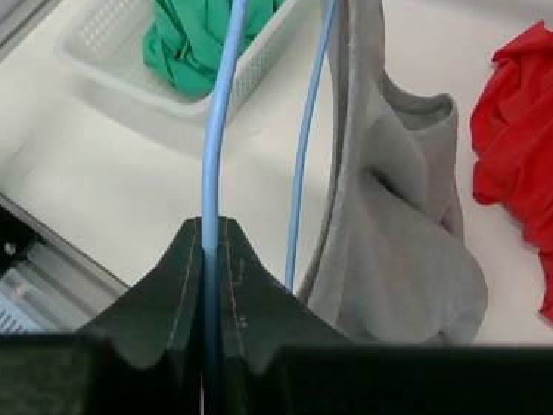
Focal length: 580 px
1. Estimate the distance from the camera to the surface at x=457, y=83. Use cm.
68.3
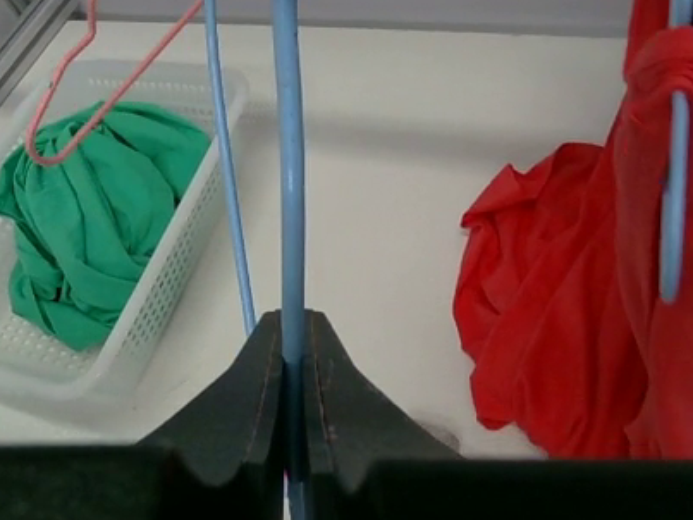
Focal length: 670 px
2. Estimate the distance from the camera to the surface at x=513, y=314. Use cm.
52.2
